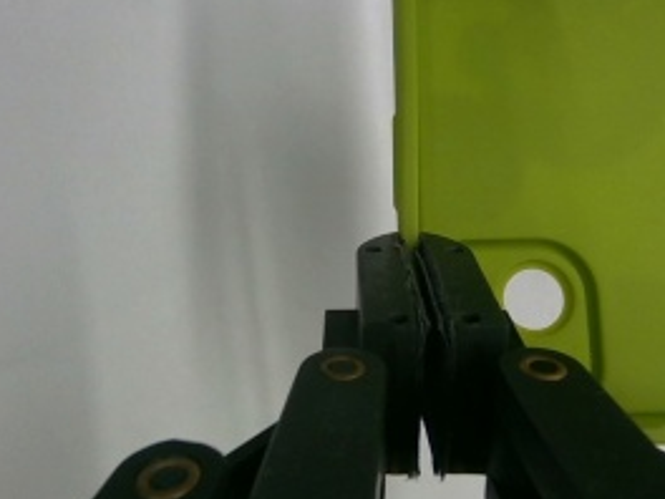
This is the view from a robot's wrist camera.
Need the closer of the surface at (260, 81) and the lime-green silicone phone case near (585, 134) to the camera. lime-green silicone phone case near (585, 134)
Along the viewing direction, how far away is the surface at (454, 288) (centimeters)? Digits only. 8.1
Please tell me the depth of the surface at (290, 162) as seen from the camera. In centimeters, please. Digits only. 19.7
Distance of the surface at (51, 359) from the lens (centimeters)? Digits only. 15.5
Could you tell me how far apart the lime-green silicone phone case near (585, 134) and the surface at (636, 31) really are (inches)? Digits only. 1.0
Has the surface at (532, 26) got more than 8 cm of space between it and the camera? Yes
